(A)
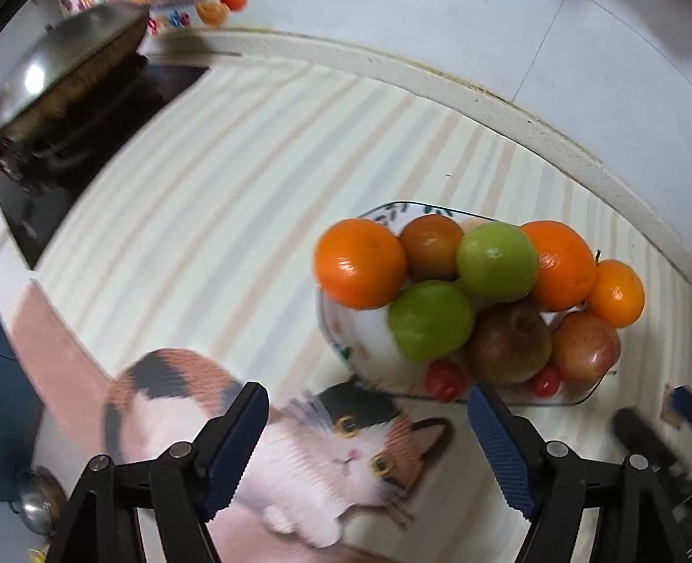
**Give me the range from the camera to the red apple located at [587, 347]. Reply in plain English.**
The red apple located at [587, 347] sits 180 mm from the camera.

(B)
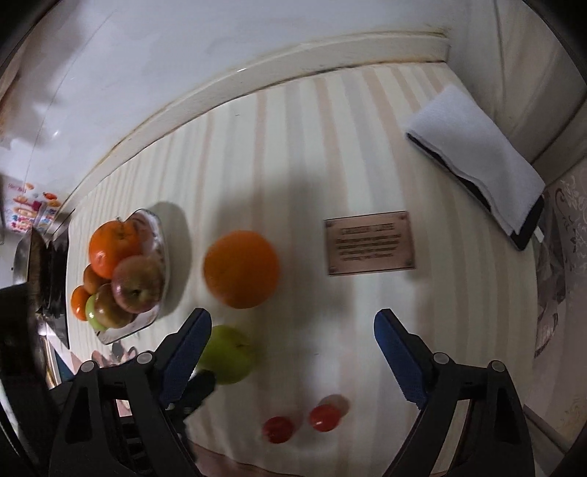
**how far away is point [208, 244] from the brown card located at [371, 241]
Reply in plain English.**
The actual distance between the brown card located at [371, 241] and point [208, 244] is close to 166 mm.

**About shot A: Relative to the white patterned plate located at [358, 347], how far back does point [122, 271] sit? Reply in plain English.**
Relative to the white patterned plate located at [358, 347], point [122, 271] is further back by 37 mm.

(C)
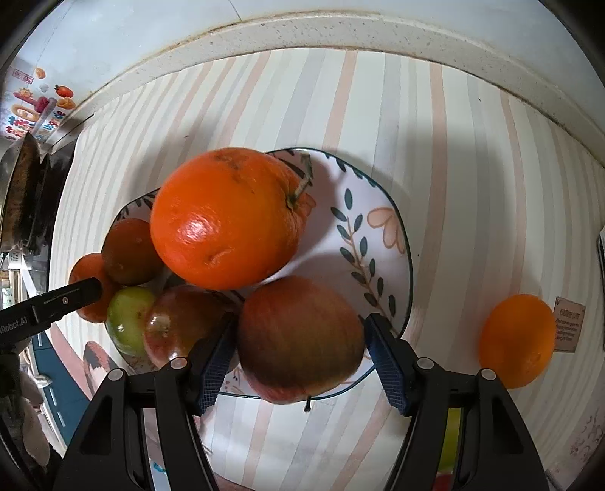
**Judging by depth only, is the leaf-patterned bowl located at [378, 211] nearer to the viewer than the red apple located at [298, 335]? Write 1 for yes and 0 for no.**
0

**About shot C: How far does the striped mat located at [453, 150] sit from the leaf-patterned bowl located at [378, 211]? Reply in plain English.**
The Euclidean distance from the leaf-patterned bowl located at [378, 211] to the striped mat located at [453, 150] measures 95 mm.

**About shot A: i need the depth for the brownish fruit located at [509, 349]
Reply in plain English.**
The estimated depth of the brownish fruit located at [509, 349] from the camera is 181 mm.

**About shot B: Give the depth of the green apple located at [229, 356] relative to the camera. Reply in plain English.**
The image puts the green apple located at [229, 356] at a depth of 160 mm.

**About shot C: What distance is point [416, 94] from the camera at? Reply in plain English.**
From where the picture was taken, point [416, 94] is about 149 mm away.

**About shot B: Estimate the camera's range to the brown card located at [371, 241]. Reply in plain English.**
The distance between the camera and the brown card located at [371, 241] comes out to 180 mm.

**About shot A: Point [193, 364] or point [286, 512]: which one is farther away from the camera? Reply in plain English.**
Of point [193, 364] and point [286, 512], the more remote from the camera is point [193, 364].

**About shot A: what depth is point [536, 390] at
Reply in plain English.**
The camera is separated from point [536, 390] by 195 mm.

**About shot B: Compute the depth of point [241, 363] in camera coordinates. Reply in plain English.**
The distance between the camera and point [241, 363] comes out to 163 mm.

